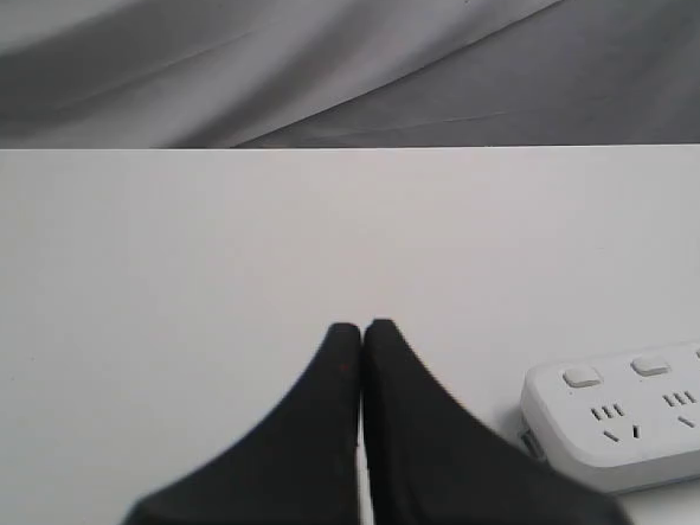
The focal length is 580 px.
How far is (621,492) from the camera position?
293 millimetres

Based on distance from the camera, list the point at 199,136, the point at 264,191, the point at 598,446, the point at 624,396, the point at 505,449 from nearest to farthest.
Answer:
the point at 505,449 → the point at 598,446 → the point at 624,396 → the point at 264,191 → the point at 199,136

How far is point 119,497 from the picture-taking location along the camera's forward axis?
30.8 cm

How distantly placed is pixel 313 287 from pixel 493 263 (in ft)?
0.475

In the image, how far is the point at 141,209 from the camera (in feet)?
1.822

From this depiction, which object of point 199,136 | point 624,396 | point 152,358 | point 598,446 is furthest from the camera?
point 199,136

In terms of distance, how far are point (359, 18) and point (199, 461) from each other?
854 millimetres

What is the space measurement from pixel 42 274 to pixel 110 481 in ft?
0.734

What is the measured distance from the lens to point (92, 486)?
1.029 ft

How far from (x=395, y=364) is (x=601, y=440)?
0.774ft

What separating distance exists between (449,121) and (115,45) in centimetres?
61.2

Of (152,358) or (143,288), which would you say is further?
(143,288)

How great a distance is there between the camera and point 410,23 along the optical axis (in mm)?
1001

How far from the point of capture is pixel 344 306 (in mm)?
426

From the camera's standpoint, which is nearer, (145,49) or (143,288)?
(143,288)

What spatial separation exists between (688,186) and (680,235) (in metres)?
0.099

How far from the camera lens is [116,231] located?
522 mm

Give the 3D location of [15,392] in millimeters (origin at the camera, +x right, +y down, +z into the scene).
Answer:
(-205, 79, 368)

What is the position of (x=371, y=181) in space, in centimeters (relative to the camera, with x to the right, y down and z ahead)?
(2.2, -8.2, 58.8)

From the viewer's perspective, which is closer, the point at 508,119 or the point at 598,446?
the point at 598,446

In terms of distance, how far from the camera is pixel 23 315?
42.9 cm

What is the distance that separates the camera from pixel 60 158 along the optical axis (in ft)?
2.149

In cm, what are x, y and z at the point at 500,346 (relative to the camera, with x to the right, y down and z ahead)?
(9.9, 5.5, 38.9)
